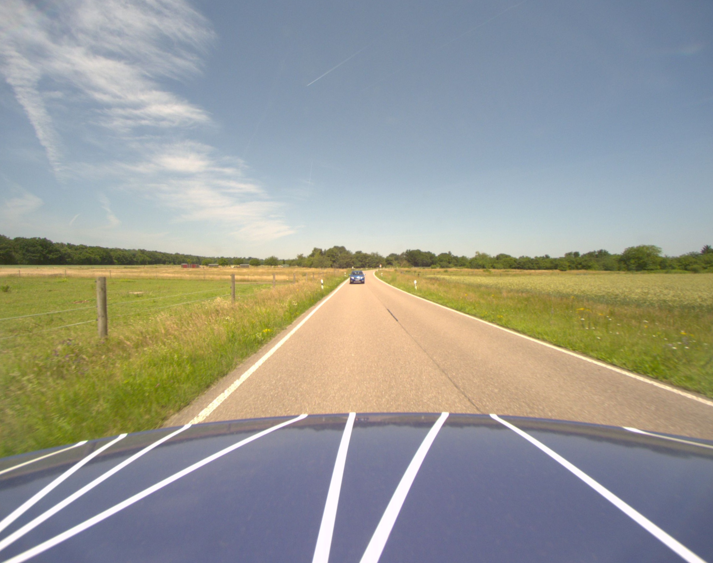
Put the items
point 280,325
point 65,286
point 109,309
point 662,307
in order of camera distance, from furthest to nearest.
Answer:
point 65,286, point 109,309, point 662,307, point 280,325

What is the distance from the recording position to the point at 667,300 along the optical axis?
10715 mm

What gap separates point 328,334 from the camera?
24.4ft

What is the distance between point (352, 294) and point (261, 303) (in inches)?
359

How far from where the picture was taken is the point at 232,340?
18.7 feet

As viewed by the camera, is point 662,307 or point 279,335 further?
point 662,307

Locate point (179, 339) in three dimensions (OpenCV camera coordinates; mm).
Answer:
(-3493, 1145, 5389)

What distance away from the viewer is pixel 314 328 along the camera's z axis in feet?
26.8

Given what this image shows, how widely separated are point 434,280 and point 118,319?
95.1 ft

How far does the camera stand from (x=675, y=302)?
1004 centimetres

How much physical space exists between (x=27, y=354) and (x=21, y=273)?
163 ft

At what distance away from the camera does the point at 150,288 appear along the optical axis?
2105 centimetres

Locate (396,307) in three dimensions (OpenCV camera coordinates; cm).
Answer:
(183, 121, 1264)

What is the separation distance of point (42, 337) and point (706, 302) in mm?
19160

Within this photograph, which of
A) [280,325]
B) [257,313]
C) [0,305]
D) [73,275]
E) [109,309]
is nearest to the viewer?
[280,325]

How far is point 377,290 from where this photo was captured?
23.4m

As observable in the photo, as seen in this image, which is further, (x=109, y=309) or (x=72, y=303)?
(x=72, y=303)

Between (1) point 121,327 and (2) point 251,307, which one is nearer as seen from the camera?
(1) point 121,327

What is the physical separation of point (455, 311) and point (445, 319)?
2.27m

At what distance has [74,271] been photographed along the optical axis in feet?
135

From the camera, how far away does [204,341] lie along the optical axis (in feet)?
19.8

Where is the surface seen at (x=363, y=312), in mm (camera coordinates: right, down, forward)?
(255, 1231, 10861)

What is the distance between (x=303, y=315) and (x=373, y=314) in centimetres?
268
